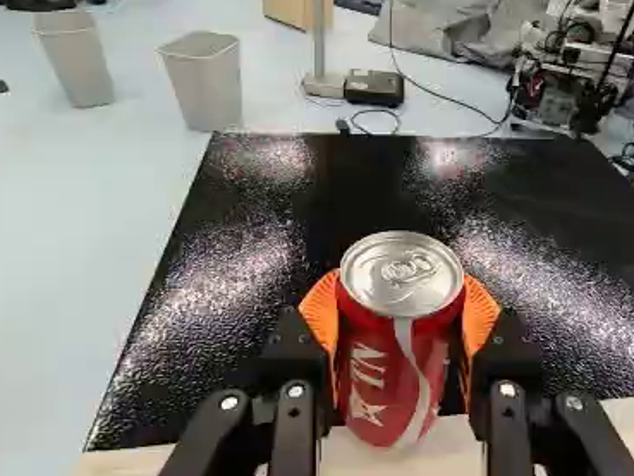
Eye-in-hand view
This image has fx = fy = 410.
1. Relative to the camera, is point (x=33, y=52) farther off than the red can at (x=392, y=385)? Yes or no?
Yes.
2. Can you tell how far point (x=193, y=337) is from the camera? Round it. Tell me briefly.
Seen from the camera, point (x=193, y=337) lies at a depth of 0.30 metres.
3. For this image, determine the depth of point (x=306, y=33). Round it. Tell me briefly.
From the lens, point (x=306, y=33) is about 3.34 metres away.
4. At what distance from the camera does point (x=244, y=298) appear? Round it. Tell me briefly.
The distance between the lens and point (x=244, y=298) is 0.32 metres.
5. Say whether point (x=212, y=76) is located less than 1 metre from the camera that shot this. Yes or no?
No.
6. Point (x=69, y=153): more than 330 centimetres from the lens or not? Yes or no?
No.
